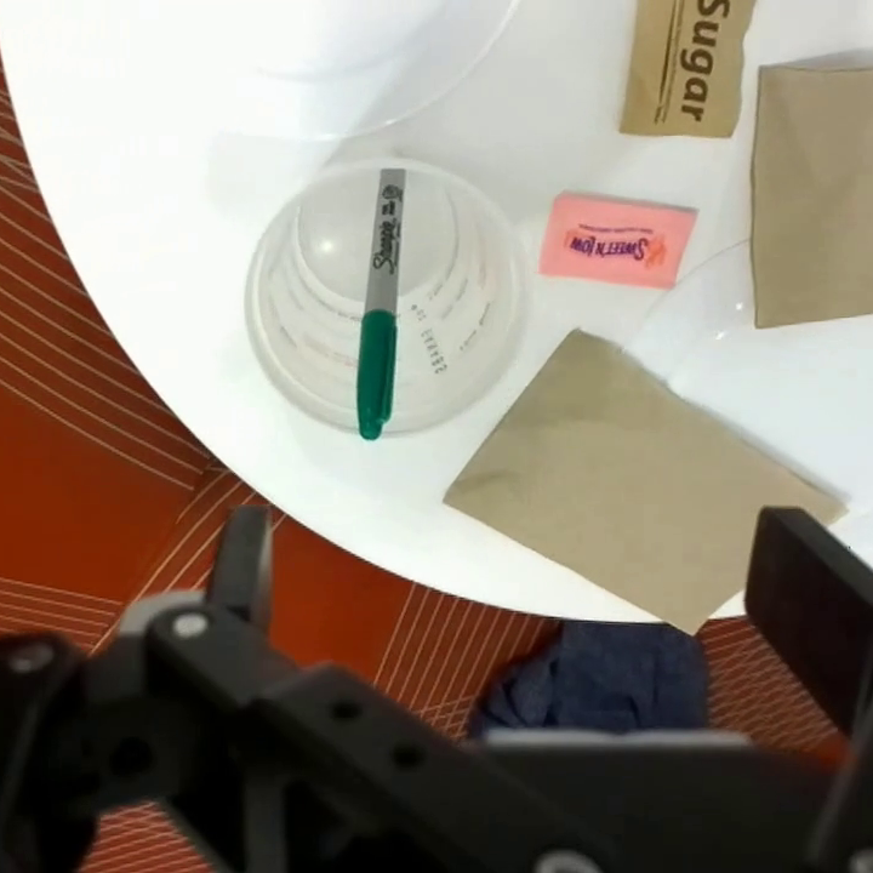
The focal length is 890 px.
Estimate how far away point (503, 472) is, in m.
0.43
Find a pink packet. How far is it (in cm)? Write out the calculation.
Position in the image: (616, 240)
Opposite edges: (546, 233), (682, 250)
Size in the image = √((682 - 546)² + (250 - 233)²) = 137 px
Actual size ≈ 6.1 cm
Distance = focal length · actual size / size in the image = 890 · 6.1 / 137 = 39.6 cm
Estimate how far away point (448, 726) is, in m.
0.85
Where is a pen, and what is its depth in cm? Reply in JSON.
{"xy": [378, 363], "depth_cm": 29.9}
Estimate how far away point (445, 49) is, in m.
0.35
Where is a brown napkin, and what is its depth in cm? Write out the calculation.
Position in the image: (638, 472)
Opposite edges: (591, 581), (705, 411)
Size in the image = √((705 - 591)² + (581 - 411)²) = 205 px
Actual size ≈ 10.5 cm
Distance = focal length · actual size / size in the image = 890 · 10.5 / 205 = 45.6 cm
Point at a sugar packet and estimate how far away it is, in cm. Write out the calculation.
Position in the image: (685, 67)
Opposite edges: (630, 58), (741, 74)
Size in the image = √((741 - 630)² + (74 - 58)²) = 112 px
Actual size ≈ 4.6 cm
Distance = focal length · actual size / size in the image = 890 · 4.6 / 112 = 36.6 cm
